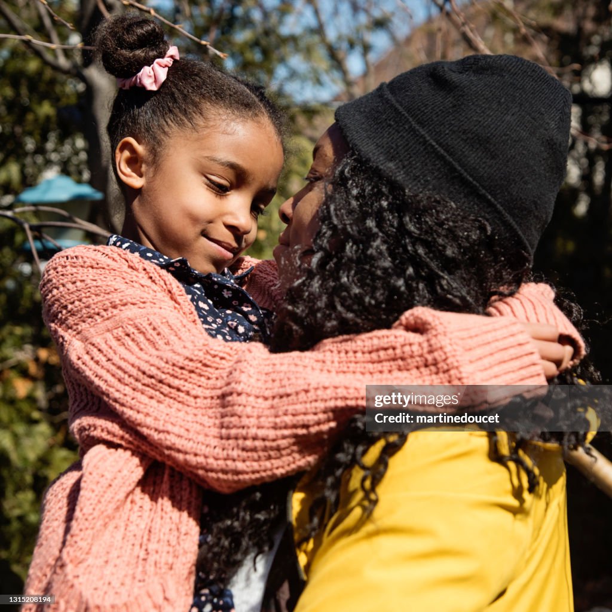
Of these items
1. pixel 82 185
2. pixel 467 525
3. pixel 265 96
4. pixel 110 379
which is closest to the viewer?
pixel 467 525

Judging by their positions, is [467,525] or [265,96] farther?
[265,96]

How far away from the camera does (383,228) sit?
1.41 m

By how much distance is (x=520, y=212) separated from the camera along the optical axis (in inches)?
56.7

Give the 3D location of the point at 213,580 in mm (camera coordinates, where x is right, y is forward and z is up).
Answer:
(-183, 1330, -540)

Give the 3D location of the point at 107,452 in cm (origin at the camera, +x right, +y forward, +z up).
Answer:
(-40, 136, -29)

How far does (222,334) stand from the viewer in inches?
63.6

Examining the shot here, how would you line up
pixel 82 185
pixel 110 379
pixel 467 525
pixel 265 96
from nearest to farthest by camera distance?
pixel 467 525, pixel 110 379, pixel 265 96, pixel 82 185

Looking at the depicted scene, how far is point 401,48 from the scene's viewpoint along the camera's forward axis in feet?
19.4

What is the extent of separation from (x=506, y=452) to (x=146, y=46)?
154 cm

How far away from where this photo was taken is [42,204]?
157 inches

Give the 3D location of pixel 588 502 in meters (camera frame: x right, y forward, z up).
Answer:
(2.17, 5.17, -1.51)

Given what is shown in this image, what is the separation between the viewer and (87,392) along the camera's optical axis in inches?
59.0

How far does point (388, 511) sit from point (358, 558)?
0.09 meters

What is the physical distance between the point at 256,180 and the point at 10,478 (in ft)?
10.5

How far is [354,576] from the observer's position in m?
1.13

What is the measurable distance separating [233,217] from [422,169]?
635 mm

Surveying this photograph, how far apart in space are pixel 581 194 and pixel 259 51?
3.82 meters

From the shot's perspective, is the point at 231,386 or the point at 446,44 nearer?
the point at 231,386

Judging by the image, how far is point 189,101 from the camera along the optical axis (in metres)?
1.94

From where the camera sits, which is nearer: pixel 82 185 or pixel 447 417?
pixel 447 417

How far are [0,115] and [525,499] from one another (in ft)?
14.4

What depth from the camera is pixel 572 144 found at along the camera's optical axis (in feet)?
21.3
